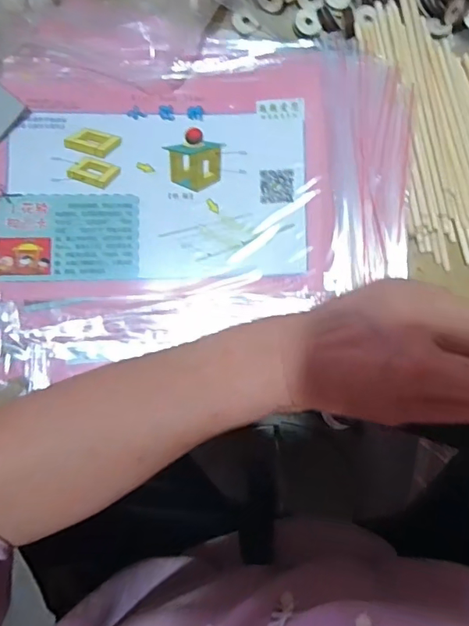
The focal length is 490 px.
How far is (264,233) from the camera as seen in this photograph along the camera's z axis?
1.071 ft

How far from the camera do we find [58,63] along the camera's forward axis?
350 millimetres

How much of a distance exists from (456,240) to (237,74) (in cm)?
19.2

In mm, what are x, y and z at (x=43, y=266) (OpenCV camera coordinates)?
(-115, -32, 344)

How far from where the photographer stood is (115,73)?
1.130 ft

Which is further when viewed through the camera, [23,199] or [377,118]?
[23,199]

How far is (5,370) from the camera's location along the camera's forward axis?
1.138 ft

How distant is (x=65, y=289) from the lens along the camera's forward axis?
343 mm

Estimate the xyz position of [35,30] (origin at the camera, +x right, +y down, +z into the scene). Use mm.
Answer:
(-124, -188, 348)

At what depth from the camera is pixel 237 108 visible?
1.096ft

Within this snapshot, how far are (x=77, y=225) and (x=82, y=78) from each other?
10.0 centimetres

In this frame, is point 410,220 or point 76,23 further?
point 76,23

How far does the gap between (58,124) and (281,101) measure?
14.7cm

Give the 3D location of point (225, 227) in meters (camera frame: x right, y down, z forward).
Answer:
(-0.001, -0.059, 0.332)

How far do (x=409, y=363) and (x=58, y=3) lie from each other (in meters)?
0.329

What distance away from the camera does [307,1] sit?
0.338m

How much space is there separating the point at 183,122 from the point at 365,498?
0.868m

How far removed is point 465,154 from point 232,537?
38.3 centimetres

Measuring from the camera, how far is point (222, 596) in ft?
1.089

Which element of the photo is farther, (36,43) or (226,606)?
(36,43)

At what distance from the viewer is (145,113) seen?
340 millimetres
